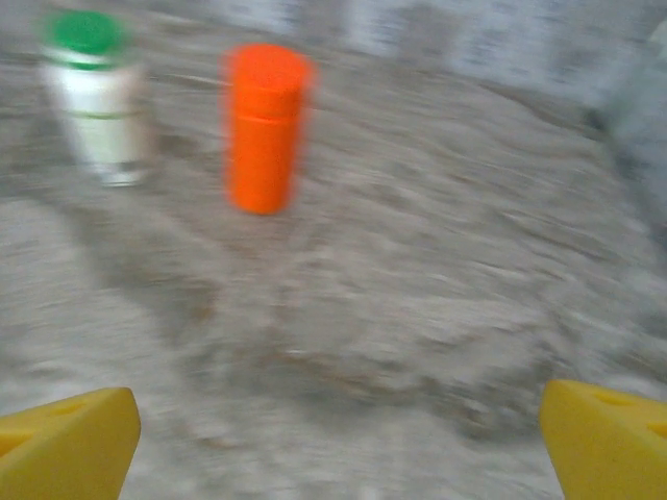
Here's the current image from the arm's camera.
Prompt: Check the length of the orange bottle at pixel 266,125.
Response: 11.7 cm

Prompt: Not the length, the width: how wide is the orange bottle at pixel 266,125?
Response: 5.0 cm

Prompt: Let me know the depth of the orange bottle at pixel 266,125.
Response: 24.6 cm

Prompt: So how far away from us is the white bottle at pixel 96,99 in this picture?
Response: 24.2 cm

